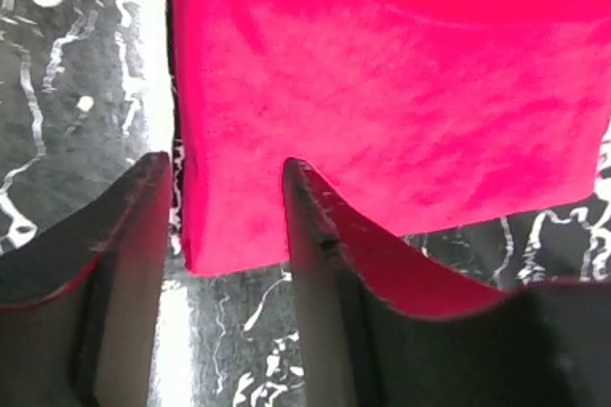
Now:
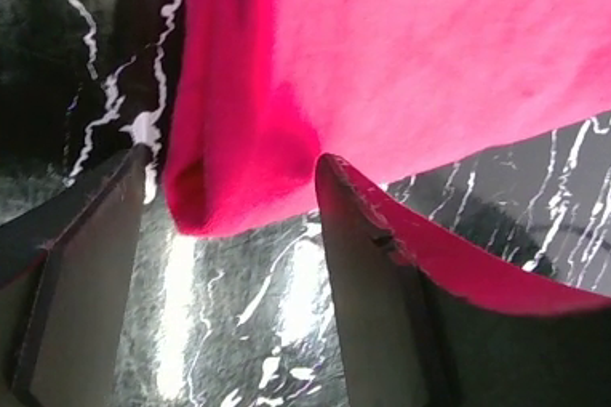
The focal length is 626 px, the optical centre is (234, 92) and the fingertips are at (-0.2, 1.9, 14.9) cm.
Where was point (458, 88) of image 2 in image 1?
[364, 200]
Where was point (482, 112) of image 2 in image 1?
[388, 214]
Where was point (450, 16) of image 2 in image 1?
[351, 159]
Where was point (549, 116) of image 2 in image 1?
[456, 216]
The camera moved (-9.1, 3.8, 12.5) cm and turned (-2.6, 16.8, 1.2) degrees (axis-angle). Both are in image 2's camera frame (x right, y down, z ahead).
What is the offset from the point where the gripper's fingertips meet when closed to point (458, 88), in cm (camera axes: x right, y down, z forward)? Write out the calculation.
Same point in image 1: (364, 200)
Lens distortion: small
With the camera's turn undone = (364, 200) rotated by (2.6, -16.8, -1.2) degrees = (180, 168)
Shift in x = 180 - 458 = -278 px
Pixels from centre = 180 - 234 = -54 px
Depth = (focal length · move right - pixels from centre · move ahead) / shift = (626 · (-9.1) - (-54) · 12.5) / (-278) = (-5696.6 - (-675)) / (-278) = -5021.6 / (-278) = 18.1 cm
Right of the camera = (x - centre x) · depth / focal length = (458 - 234) · 18.1 / 626 = 6.5 cm
Down from the camera = (y - centre y) · depth / focal length = (88 - 92) · 18.1 / 626 = -0.1 cm
From the fingertips = (right, down, depth) - fingertips = (6.5, -0.1, 18.1) - (-0.2, 1.9, 14.9) = (6.7, -2.0, 3.2) cm
Would the fingertips close on that exact spot? no
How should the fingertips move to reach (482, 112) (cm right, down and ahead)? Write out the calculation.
Same point in image 1: (388, 214)
Lens distortion: small
With the camera's turn undone = (388, 214) rotated by (2.6, -16.8, -1.2) degrees = (203, 180)
Shift in x = 203 - 482 = -279 px
Pixels from centre = 203 - 234 = -31 px
Depth = (focal length · move right - pixels from centre · move ahead) / shift = (626 · (-9.1) - (-31) · 12.5) / (-279) = (-5696.6 - (-387.5)) / (-279) = -5309.1 / (-279) = 19.0 cm
Right of the camera = (x - centre x) · depth / focal length = (482 - 234) · 19.0 / 626 = 7.5 cm
Down from the camera = (y - centre y) · depth / focal length = (112 - 92) · 19.0 / 626 = 0.6 cm
From the fingertips = (right, down, depth) - fingertips = (7.5, 0.6, 19.0) - (-0.2, 1.9, 14.9) = (7.7, -1.3, 4.1) cm
Would the fingertips close on that exact spot? no
